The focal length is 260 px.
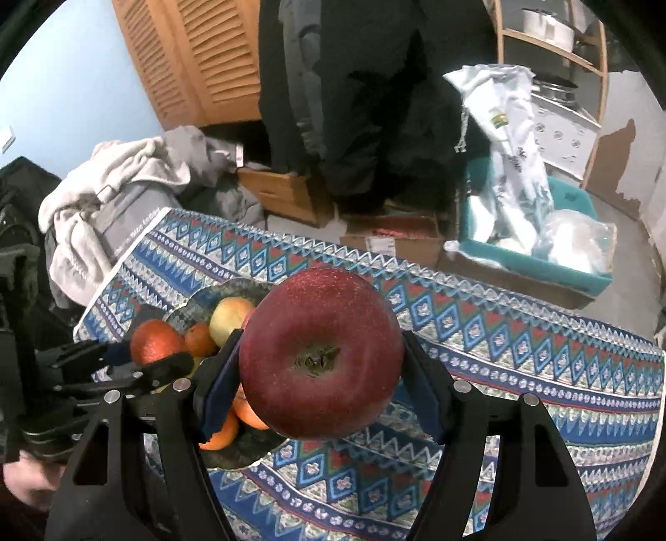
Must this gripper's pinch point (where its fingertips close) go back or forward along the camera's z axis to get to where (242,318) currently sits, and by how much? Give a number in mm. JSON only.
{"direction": "forward", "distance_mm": 154}

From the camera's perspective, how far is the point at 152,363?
0.137 meters

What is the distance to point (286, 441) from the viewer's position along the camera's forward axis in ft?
0.749

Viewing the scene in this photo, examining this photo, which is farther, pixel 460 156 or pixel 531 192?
pixel 460 156

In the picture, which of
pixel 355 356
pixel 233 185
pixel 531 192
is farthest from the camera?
pixel 233 185

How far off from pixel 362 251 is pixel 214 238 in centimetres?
26.2

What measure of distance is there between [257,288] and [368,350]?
10.65 inches

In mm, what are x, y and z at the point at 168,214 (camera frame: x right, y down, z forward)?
(-360, -128, 518)

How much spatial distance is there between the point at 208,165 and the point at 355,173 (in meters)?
0.514

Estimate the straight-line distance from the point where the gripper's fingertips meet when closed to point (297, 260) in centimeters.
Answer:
25.4

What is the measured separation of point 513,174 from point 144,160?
2.547 feet

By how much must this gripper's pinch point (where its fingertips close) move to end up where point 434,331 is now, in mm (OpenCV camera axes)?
(127, 35, 139)

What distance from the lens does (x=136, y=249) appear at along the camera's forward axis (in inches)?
18.09

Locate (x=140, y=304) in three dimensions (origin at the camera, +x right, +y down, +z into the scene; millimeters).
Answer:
(-347, 68, 398)

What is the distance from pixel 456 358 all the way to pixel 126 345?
32.9cm

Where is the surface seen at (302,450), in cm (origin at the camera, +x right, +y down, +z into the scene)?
(-2.0, 18.5, 21.4)

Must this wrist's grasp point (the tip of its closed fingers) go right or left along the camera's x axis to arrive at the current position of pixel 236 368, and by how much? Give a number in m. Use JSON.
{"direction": "left", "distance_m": 0.035}

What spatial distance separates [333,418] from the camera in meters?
0.070

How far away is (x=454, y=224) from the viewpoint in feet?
1.515

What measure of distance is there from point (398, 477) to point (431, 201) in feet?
2.155

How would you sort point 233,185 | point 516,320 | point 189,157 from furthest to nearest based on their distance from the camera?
point 233,185 → point 189,157 → point 516,320

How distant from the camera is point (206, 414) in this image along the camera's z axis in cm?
6.4

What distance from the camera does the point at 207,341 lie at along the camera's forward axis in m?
0.302

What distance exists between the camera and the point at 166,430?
0.167ft

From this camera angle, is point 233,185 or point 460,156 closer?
point 460,156

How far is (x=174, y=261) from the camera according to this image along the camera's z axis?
44.1cm

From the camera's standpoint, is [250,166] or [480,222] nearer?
[480,222]
